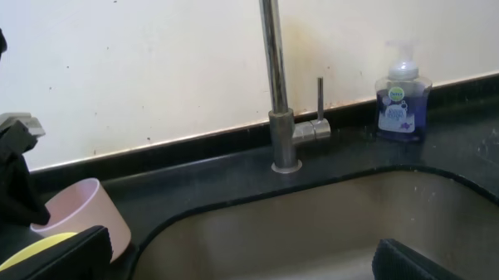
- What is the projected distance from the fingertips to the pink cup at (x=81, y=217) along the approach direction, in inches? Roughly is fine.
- 5 in
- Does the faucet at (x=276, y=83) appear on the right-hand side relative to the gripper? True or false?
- true
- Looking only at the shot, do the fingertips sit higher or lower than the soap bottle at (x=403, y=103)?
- lower
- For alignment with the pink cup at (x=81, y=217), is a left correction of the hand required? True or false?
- true
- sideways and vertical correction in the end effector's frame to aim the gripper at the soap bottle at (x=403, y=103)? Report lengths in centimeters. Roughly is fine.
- 25 cm to the right; 6 cm down
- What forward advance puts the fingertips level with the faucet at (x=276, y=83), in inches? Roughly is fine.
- 12 in
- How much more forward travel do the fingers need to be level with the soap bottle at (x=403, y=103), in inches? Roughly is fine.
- 14 in
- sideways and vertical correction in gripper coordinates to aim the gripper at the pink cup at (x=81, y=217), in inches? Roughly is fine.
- 7 in to the left; 5 in down
